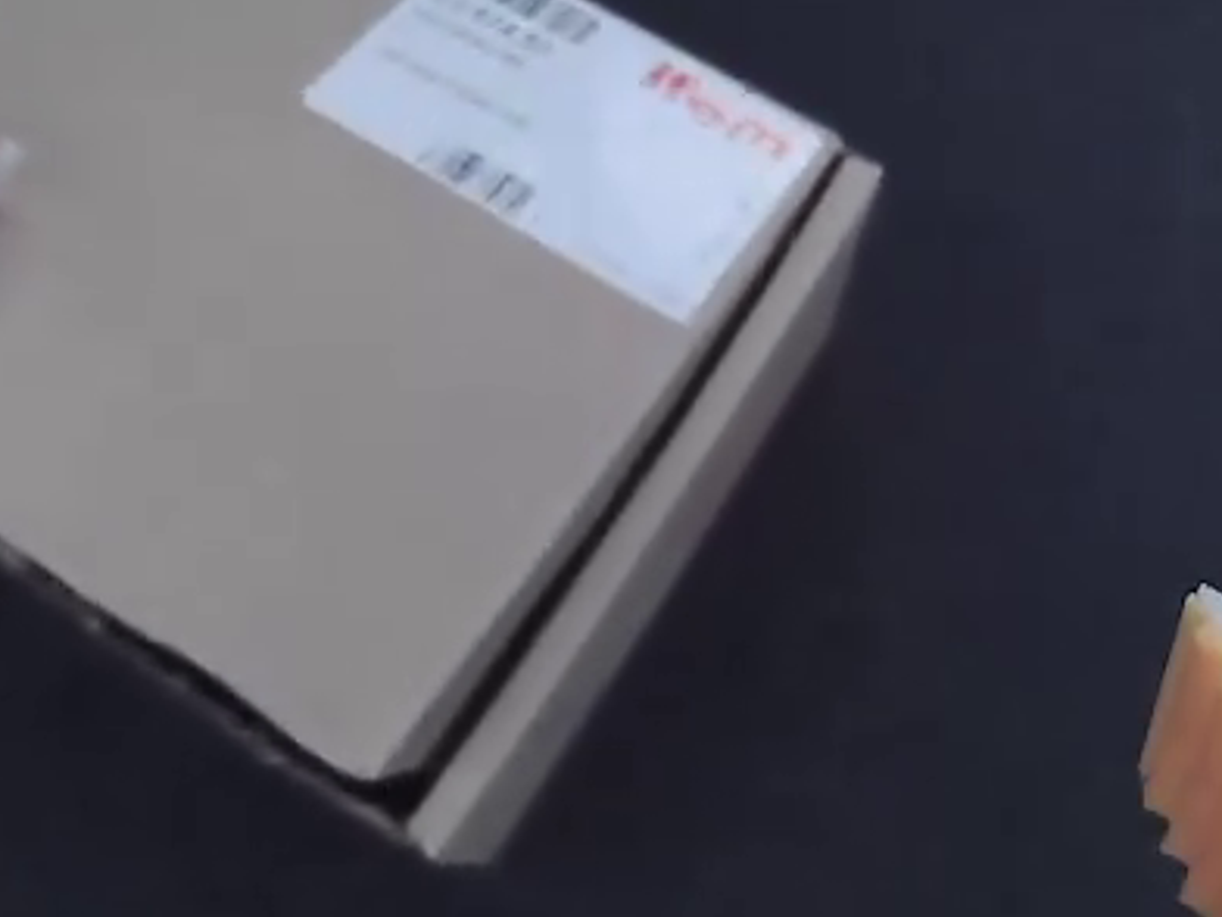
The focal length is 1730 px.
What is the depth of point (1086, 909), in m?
0.310
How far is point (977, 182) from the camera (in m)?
0.357
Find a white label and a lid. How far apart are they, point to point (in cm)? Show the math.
White label: pixel (575, 126), depth ≈ 26.6 cm
Lid: pixel (250, 300), depth ≈ 26.0 cm
Offset in the image plane ≈ 5.7 cm
Depth offset = 26.6 - 26.0 = 0.6 cm
Distance = √(offset in the image plane² + depth offset²) = √(5.7² + 0.6²) = 5.7 cm
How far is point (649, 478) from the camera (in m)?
0.265
